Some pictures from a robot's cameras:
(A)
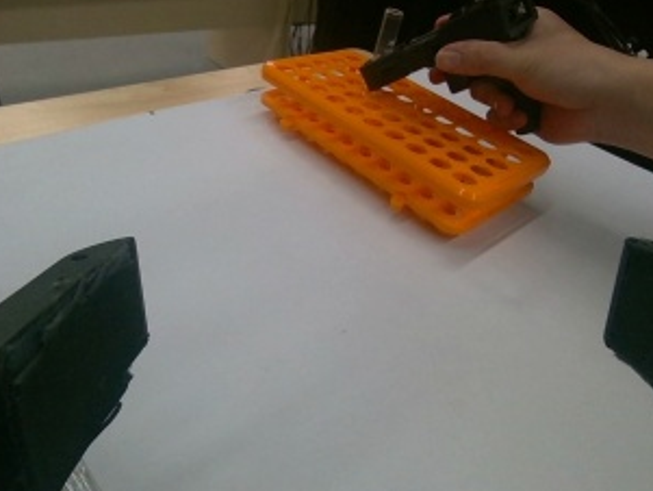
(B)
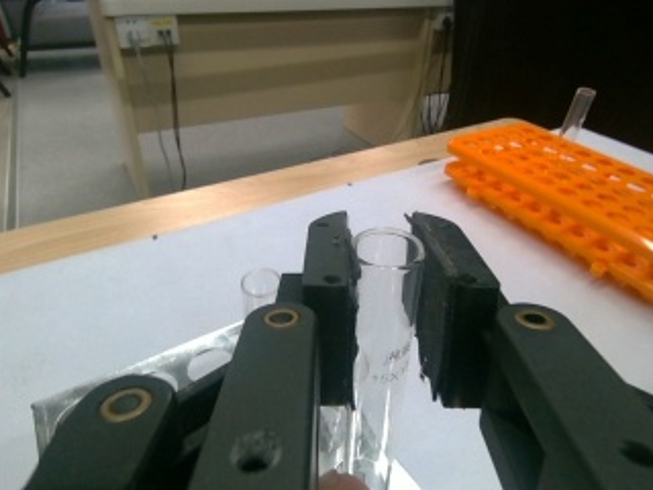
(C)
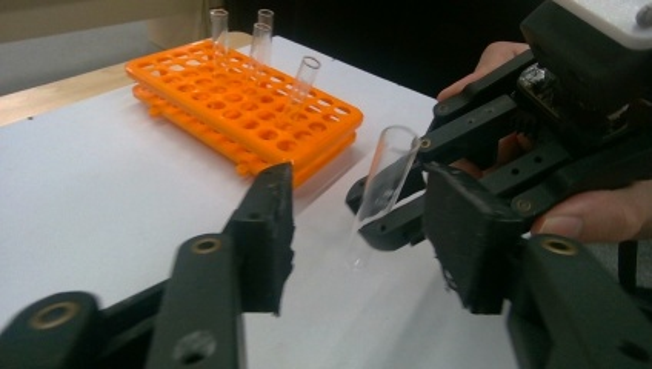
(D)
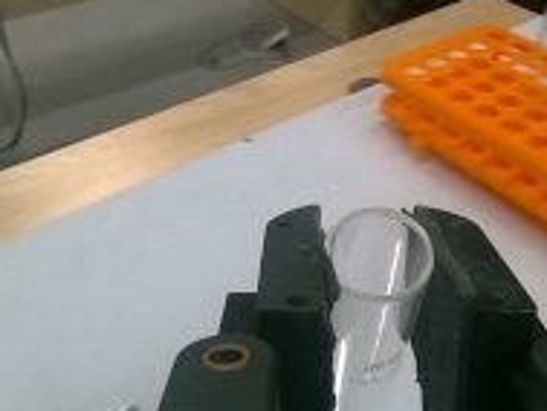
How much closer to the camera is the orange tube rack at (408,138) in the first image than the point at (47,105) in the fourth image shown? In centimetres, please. 139.4 centimetres
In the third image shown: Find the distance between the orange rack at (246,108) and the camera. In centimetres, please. 33.6 centimetres
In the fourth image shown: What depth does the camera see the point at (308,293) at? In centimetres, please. 8.2 centimetres
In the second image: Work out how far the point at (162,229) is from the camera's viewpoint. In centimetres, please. 41.9 centimetres
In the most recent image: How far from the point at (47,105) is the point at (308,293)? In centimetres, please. 180.9 centimetres
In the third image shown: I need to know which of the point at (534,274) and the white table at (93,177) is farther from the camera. the white table at (93,177)
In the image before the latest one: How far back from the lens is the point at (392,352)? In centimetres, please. 22.2 centimetres
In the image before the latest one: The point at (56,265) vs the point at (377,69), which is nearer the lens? the point at (56,265)
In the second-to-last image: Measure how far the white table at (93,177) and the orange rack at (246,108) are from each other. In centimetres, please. 15.3 centimetres
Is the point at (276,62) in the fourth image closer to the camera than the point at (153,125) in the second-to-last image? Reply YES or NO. NO
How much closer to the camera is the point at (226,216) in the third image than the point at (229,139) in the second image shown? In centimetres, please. 192.0 centimetres
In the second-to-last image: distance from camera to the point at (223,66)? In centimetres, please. 38.8 centimetres
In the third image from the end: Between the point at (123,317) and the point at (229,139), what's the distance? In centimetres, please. 202.2 centimetres
